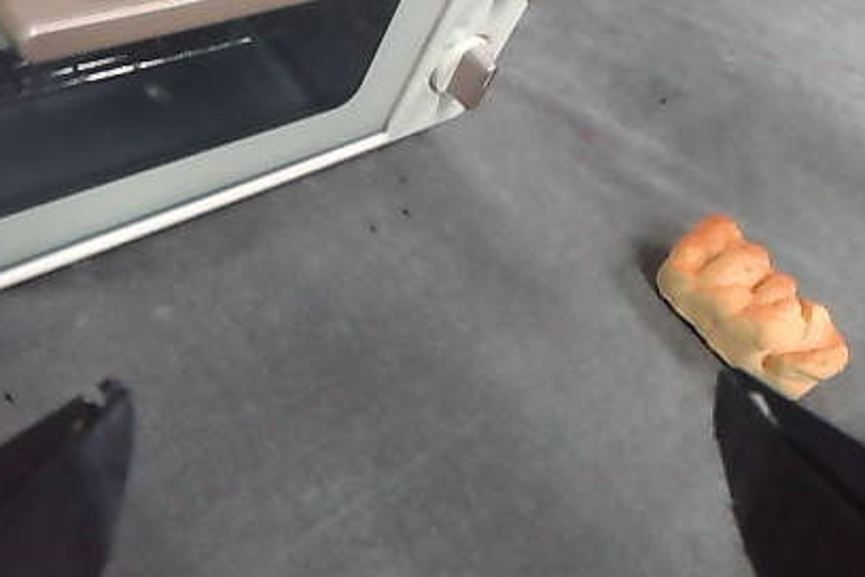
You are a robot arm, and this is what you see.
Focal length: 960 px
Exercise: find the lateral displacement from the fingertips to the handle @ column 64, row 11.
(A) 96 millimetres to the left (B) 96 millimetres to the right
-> A
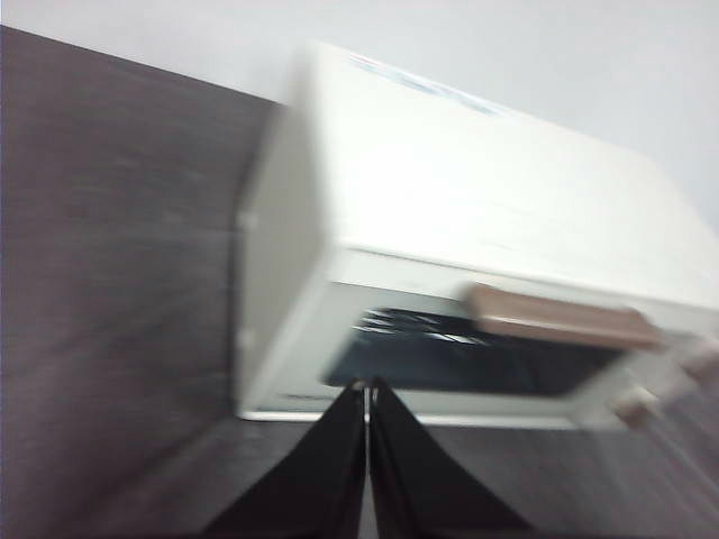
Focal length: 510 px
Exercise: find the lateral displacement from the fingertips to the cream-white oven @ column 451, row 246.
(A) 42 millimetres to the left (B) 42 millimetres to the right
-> B
